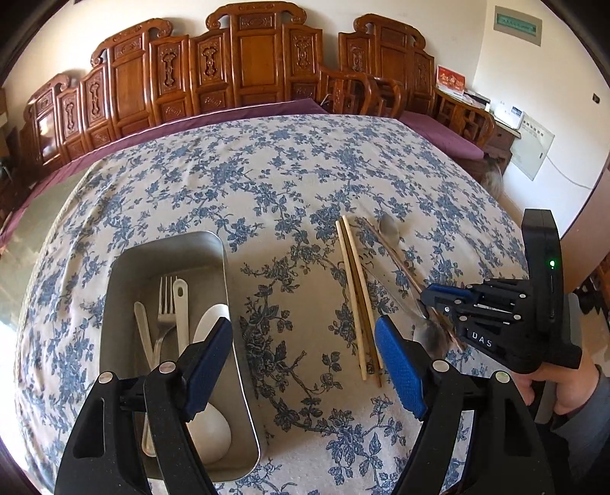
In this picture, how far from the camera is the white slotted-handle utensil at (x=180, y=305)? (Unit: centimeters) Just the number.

20.3

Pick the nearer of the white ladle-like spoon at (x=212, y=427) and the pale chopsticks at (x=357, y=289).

white ladle-like spoon

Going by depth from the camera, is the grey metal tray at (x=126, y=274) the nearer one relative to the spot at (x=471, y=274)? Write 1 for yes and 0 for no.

1

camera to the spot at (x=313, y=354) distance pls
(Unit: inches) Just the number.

7.7

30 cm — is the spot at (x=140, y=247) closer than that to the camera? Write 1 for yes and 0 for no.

1

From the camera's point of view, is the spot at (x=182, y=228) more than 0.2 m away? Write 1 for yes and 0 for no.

1

